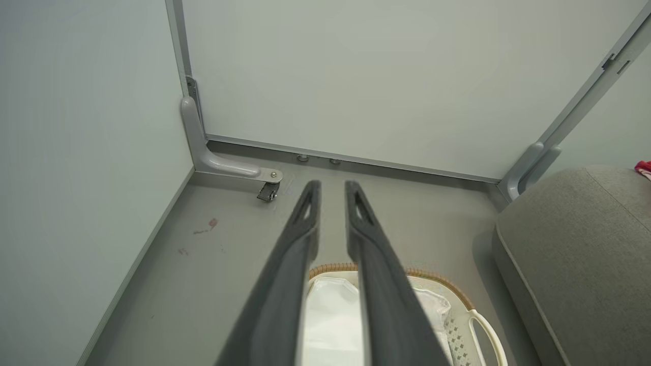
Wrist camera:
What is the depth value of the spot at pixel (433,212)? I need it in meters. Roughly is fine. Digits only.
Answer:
0.74
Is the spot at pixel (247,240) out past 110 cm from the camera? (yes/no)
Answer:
No.
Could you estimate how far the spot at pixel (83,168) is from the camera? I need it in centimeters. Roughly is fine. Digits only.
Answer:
27
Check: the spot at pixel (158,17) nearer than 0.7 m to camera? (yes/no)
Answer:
Yes.
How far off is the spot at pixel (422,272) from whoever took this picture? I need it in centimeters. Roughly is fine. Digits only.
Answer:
42
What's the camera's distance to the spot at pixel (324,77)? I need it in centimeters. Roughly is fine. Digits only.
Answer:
58
